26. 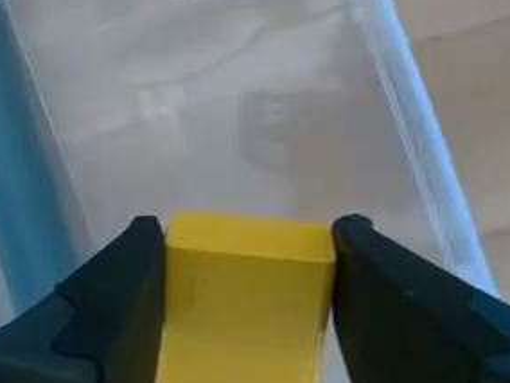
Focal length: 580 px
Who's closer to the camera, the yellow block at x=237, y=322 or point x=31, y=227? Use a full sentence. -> Of the yellow block at x=237, y=322 and point x=31, y=227, the lower depth value goes to the yellow block at x=237, y=322.
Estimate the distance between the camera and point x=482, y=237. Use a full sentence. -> From the lens, point x=482, y=237 is about 18.7 centimetres away.
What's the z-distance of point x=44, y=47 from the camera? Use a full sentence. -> Point x=44, y=47 is at a depth of 20.2 centimetres.
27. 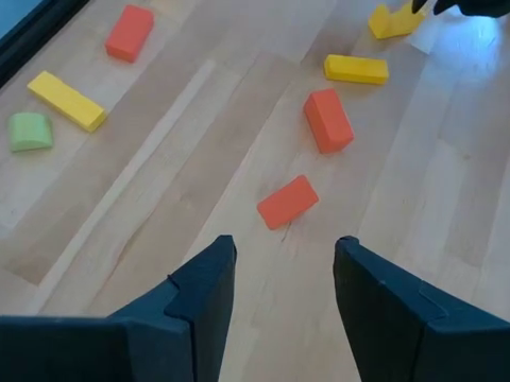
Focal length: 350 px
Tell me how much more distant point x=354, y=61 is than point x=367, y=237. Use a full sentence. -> The offset in depth of point x=354, y=61 relative to point x=367, y=237 is 6.0 centimetres.
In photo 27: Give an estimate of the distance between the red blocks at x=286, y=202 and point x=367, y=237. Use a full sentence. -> The distance of the red blocks at x=286, y=202 from point x=367, y=237 is about 9.9 centimetres.
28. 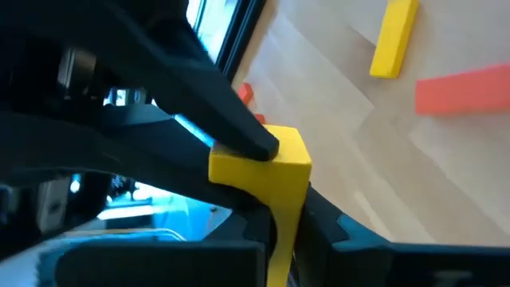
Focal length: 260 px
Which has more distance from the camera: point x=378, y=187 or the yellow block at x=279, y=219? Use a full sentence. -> Between the yellow block at x=279, y=219 and point x=378, y=187, the object deeper in the scene is point x=378, y=187.
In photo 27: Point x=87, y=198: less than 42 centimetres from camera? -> Yes
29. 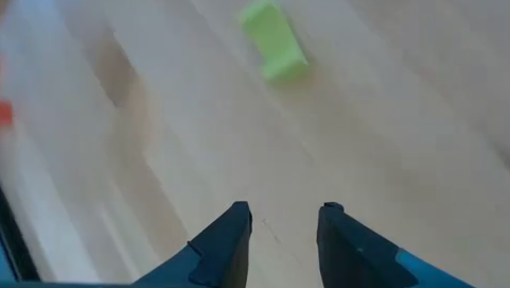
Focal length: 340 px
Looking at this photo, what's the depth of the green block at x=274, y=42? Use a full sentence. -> The green block at x=274, y=42 sits 28.4 centimetres from the camera.
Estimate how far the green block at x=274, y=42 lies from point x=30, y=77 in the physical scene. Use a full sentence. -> The distance of point x=30, y=77 from the green block at x=274, y=42 is about 37.3 centimetres.
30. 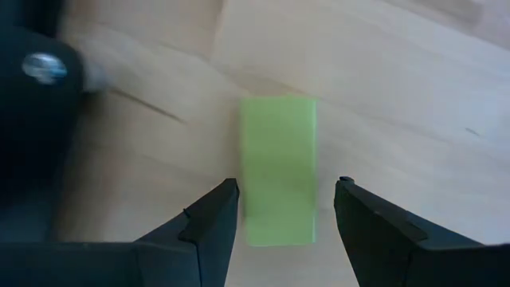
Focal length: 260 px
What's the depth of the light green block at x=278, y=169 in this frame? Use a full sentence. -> In camera coordinates, the light green block at x=278, y=169 has a depth of 10.3 centimetres.
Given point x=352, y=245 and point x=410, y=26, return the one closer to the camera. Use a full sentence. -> Between point x=352, y=245 and point x=410, y=26, the lens is nearest to point x=352, y=245.
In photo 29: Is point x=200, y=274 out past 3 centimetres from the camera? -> Yes
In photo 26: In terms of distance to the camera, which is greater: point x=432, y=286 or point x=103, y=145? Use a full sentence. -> For point x=432, y=286 versus point x=103, y=145, the deeper object is point x=103, y=145.
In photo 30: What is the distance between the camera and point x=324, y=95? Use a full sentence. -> From the lens, point x=324, y=95 is about 10.8 centimetres away.
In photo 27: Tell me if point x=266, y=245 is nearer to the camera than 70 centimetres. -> Yes
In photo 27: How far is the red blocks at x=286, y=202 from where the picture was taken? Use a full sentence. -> Measured from the camera, the red blocks at x=286, y=202 are 33.2 centimetres away.
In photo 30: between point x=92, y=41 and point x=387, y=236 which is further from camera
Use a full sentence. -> From the camera's viewpoint, the farther of point x=92, y=41 and point x=387, y=236 is point x=92, y=41.
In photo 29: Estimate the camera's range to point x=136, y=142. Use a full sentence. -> In camera coordinates, point x=136, y=142 has a depth of 36.6 centimetres.
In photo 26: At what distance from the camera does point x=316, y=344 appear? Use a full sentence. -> The distance between the lens and point x=316, y=344 is 9.9 centimetres.
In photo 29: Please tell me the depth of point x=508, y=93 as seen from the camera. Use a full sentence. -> Point x=508, y=93 has a depth from the camera of 21.1 centimetres.
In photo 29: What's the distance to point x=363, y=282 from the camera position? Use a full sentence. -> The distance between the lens and point x=363, y=282 is 6.9 centimetres.
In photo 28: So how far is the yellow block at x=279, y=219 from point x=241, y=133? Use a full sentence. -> Measured point to point, the yellow block at x=279, y=219 and point x=241, y=133 are 3.3 centimetres apart.
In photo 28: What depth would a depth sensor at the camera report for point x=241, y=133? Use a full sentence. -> In camera coordinates, point x=241, y=133 has a depth of 7.7 centimetres.
